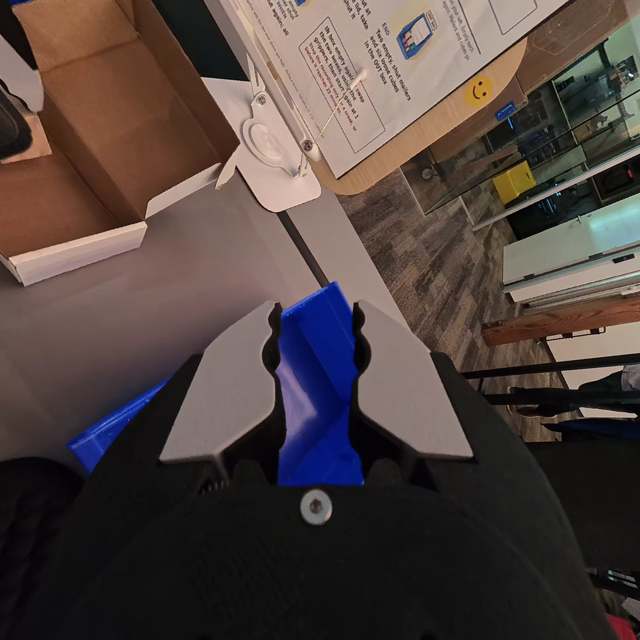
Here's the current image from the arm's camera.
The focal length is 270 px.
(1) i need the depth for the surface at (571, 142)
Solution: 395.4 cm from the camera.
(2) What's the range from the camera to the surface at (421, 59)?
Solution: 27.4 cm, roughly.
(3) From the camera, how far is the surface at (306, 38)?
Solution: It's roughly 29.4 cm from the lens.
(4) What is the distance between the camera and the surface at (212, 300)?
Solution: Maybe 34.7 cm.
